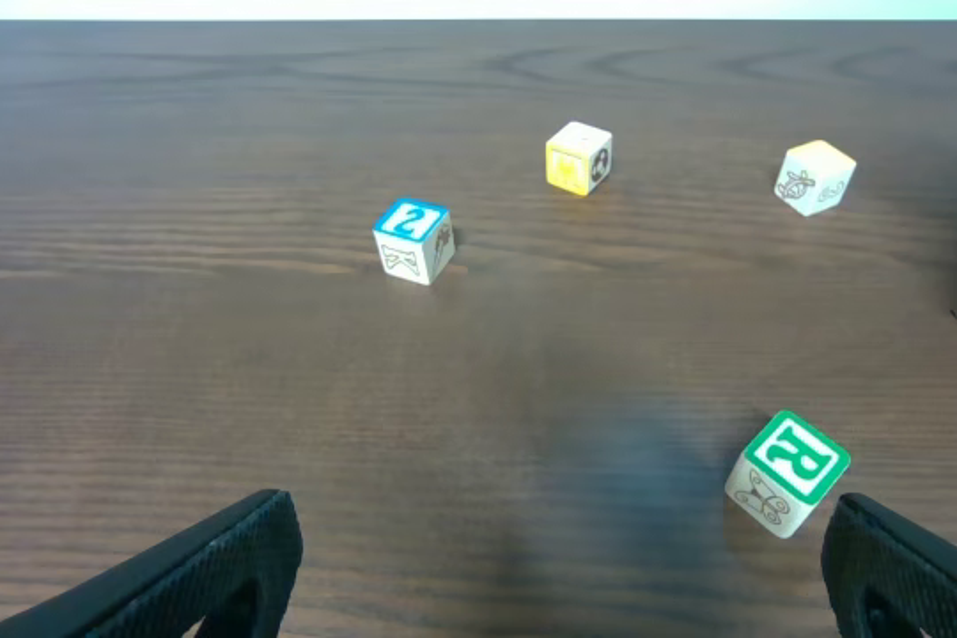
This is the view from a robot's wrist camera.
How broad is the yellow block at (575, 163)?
roughly 1.7 inches
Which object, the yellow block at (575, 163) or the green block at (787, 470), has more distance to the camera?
the yellow block
